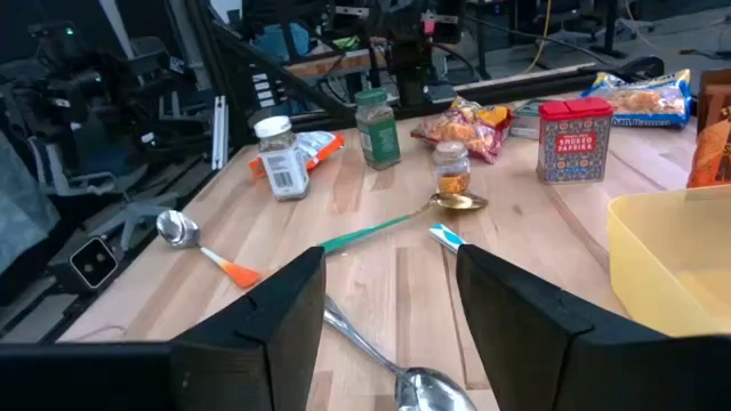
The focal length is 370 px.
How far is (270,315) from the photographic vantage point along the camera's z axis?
2.62 inches

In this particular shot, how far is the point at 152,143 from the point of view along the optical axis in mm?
832

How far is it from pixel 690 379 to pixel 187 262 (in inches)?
17.59

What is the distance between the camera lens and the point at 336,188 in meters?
0.511

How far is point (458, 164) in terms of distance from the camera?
408 mm

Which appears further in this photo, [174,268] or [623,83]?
[623,83]

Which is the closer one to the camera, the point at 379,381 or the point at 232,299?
the point at 379,381

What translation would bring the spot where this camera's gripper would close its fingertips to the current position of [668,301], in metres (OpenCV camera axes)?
(0.152, 0.035, 0.087)

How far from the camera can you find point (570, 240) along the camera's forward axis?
0.330m

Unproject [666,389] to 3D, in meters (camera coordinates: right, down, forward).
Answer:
(0.037, 0.023, 0.045)

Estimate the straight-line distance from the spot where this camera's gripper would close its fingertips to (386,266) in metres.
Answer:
0.242

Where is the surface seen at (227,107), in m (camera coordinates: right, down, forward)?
(-0.267, -0.187, 0.731)

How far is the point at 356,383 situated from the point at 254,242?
22.9 centimetres

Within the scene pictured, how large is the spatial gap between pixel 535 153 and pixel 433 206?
0.175 metres

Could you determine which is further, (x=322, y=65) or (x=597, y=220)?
(x=322, y=65)

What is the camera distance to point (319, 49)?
1.928 m

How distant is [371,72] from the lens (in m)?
1.617

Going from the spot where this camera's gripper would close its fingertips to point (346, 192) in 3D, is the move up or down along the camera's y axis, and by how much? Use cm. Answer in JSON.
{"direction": "up", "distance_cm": 3.2}

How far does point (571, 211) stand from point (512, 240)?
0.247ft

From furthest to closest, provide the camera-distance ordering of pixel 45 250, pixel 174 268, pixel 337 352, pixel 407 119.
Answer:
pixel 45 250 → pixel 407 119 → pixel 174 268 → pixel 337 352

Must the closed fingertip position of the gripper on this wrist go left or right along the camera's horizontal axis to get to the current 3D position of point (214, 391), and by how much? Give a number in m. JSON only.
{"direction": "left", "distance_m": 0.028}

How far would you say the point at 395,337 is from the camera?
0.904 feet

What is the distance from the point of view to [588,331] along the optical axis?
61 millimetres

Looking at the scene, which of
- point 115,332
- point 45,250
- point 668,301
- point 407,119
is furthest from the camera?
point 45,250

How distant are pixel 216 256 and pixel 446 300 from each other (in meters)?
0.256

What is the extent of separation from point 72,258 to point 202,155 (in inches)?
18.13

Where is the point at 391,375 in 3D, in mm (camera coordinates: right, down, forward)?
(19, 116, 249)
